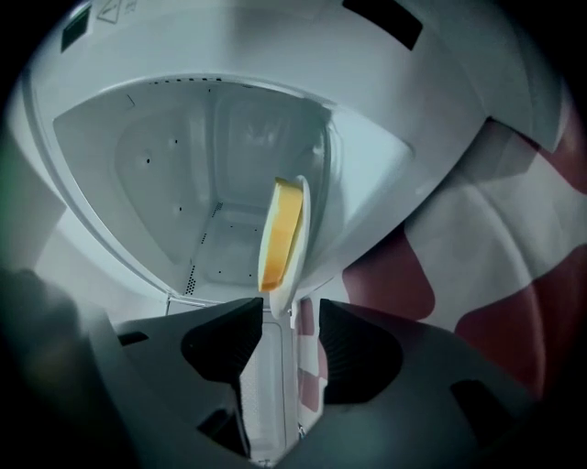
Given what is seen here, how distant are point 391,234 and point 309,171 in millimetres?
114

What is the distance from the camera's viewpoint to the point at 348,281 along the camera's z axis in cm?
13.3

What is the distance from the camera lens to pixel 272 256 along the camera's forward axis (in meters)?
0.127

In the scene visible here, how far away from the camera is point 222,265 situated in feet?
0.874

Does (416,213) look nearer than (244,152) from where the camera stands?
Yes

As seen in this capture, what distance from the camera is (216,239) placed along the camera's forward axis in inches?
11.71

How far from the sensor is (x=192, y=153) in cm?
20.2

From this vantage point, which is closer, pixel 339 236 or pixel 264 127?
pixel 339 236

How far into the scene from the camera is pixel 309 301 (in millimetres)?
215

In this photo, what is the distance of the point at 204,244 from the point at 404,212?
0.335 metres

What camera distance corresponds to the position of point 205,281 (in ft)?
0.754

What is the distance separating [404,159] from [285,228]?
0.296 ft

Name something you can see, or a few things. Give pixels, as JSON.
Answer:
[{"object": "white plate", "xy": [300, 241]}]

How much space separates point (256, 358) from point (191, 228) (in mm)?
279

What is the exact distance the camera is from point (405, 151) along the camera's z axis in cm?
4.4

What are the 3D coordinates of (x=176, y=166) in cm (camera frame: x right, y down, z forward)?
(-19.1, -11.0, 17.4)

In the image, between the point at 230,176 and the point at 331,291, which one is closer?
the point at 331,291

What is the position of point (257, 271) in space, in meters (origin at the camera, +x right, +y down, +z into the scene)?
(-0.078, 0.082, 0.286)
